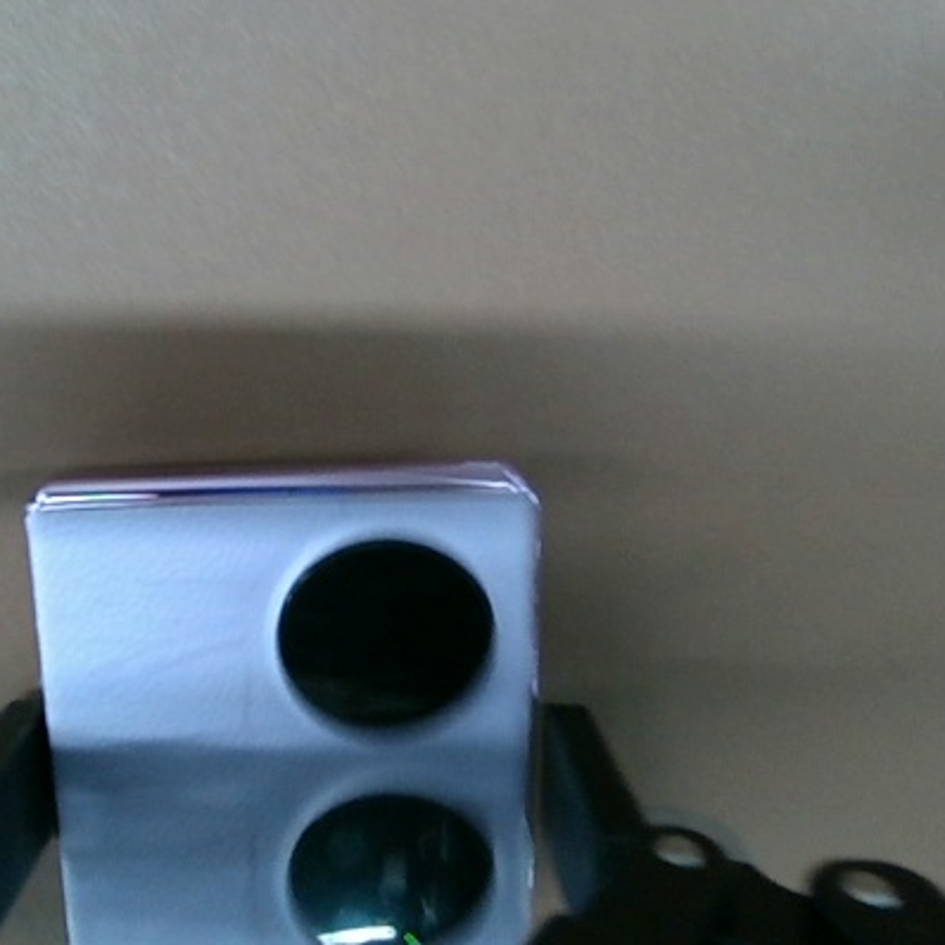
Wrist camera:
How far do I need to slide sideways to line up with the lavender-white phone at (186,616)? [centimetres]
1.4 cm left.
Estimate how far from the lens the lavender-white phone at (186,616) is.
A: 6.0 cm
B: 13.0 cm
B: 13.0 cm
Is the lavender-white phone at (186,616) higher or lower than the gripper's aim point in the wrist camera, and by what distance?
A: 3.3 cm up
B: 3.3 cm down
A: 3.3 cm up
